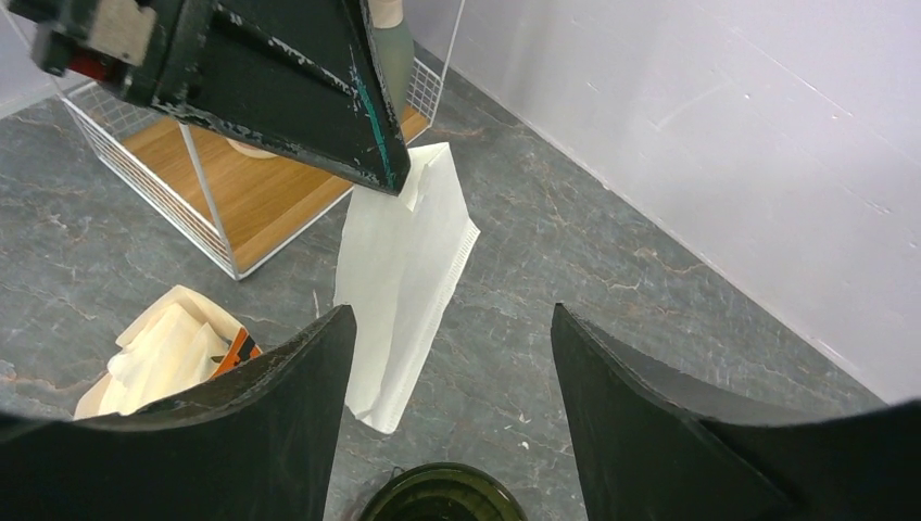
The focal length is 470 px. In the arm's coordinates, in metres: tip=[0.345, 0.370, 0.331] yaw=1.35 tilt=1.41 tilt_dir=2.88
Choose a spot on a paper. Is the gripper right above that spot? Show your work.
Paper: pixel (411, 232)
Where the gripper would land: (422, 361)
Gap right in the image: about -0.015 m
Gap up in the image: about 0.028 m
Image right, in the arm's axes = (cos(yaw), sin(yaw)) = (cos(1.35), sin(1.35)) = (0.219, 0.976)
Image up, in the arm's axes = (-sin(yaw), cos(yaw)) = (-0.976, 0.219)
Move = gap right * image right + gap up * image up = -0.015 * (0.219, 0.976) + 0.028 * (-0.976, 0.219) = (-0.031, -0.009) m
Target = tip + move = (0.345, 0.370) + (-0.031, -0.009) = (0.314, 0.361) m
Distance to move = sqrt((-0.031)^2 + (-0.009)^2) = 0.032 m
Lined up (within 0.02 m)? 0.032 >= 0.02, so no
